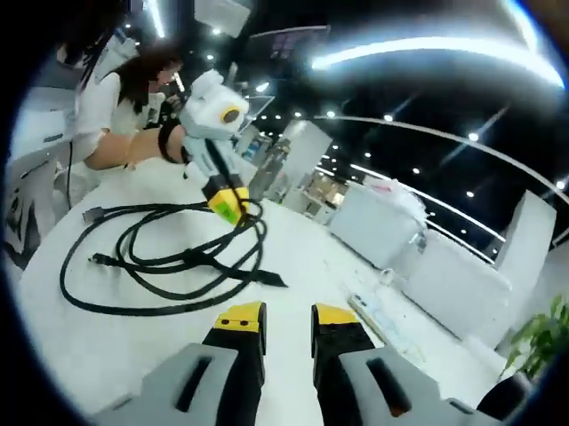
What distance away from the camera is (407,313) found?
0.37 metres

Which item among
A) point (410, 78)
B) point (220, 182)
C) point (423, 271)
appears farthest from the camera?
point (410, 78)

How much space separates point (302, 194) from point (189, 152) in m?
3.86

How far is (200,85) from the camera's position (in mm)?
166

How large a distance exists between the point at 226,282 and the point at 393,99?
347.6cm

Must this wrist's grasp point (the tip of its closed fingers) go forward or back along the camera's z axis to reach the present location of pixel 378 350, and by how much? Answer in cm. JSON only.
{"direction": "back", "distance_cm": 7.5}

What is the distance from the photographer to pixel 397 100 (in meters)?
2.37

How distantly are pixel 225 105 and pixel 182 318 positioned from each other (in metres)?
0.22

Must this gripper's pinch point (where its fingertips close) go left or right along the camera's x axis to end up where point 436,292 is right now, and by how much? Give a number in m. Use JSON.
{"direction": "right", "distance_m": 0.454}

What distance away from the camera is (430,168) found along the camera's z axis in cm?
336.4

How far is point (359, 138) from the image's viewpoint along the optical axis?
4537mm

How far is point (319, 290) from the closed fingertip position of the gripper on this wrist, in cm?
18.0

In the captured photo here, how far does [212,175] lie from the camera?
7.96 inches

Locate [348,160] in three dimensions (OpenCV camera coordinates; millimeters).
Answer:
(1630, -1613, 5372)

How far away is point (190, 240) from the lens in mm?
216

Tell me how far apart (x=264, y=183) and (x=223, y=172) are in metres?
0.41

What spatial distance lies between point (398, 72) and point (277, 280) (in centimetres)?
299.0

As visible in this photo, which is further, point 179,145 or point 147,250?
point 179,145

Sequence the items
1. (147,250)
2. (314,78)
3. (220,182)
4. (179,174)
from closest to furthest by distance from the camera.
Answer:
(147,250)
(220,182)
(179,174)
(314,78)

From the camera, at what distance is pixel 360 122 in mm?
3851

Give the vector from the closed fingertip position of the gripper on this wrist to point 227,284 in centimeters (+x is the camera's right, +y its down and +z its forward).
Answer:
(-8.4, 2.2, 5.8)

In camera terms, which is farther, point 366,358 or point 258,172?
point 258,172

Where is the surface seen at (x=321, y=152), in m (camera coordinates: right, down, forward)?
(0.787, -1.775, 5.206)

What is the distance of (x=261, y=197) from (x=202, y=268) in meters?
0.49

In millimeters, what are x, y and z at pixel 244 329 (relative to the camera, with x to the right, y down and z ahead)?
(-22, 52, 70)

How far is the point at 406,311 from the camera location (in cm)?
38.8

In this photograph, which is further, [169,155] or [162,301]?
[169,155]
